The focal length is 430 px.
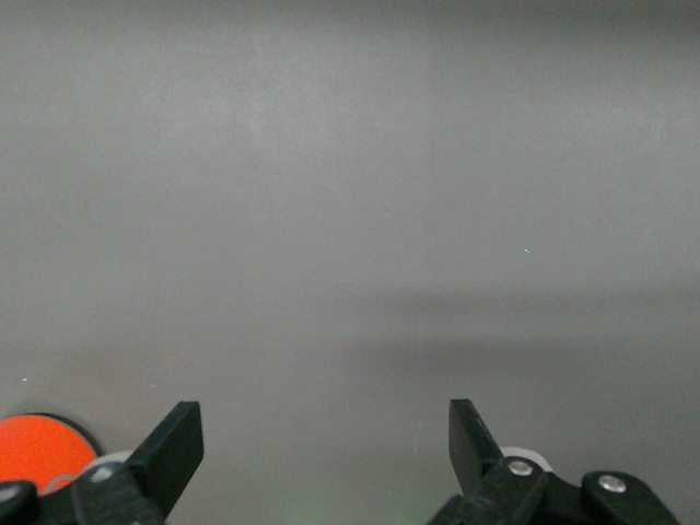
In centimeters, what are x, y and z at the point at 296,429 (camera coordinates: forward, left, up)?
(60.4, 8.1, -23.1)

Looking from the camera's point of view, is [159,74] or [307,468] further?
[307,468]

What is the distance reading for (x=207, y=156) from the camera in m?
0.535

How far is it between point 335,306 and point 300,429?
0.620 ft

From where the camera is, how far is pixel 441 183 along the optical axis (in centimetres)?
53.7

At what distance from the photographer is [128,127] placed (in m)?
0.529

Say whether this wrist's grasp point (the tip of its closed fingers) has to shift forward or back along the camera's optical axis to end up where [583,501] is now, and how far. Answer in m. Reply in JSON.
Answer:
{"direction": "back", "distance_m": 0.066}

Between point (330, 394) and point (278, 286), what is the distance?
170 mm

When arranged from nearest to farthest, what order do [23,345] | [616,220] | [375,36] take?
[375,36]
[616,220]
[23,345]

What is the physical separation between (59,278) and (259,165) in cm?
31.5

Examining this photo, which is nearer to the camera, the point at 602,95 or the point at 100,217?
the point at 602,95

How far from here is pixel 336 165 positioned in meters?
0.535

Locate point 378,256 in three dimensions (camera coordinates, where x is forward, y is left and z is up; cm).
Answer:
(55.6, -3.3, 1.4)

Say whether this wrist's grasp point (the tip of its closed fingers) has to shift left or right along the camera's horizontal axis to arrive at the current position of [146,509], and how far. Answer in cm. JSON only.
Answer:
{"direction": "left", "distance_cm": 3.4}

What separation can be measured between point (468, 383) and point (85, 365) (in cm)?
53.7

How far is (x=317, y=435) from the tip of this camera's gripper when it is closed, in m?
0.478

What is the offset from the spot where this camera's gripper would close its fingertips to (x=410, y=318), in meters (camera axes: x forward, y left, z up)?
(0.407, -0.087, -0.007)

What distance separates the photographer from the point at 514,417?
1.954 ft

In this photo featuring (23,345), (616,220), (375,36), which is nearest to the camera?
(375,36)

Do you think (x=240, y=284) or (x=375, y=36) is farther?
(x=240, y=284)

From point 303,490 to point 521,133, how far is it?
57.9cm

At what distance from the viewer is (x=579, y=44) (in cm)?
50.5

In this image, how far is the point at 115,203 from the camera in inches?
21.55

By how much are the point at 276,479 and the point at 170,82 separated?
1.840 ft

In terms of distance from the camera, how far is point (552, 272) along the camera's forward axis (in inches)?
21.93

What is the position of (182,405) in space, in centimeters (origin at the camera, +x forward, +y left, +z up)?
(14.9, 6.1, -4.9)

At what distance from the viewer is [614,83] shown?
20.17 inches
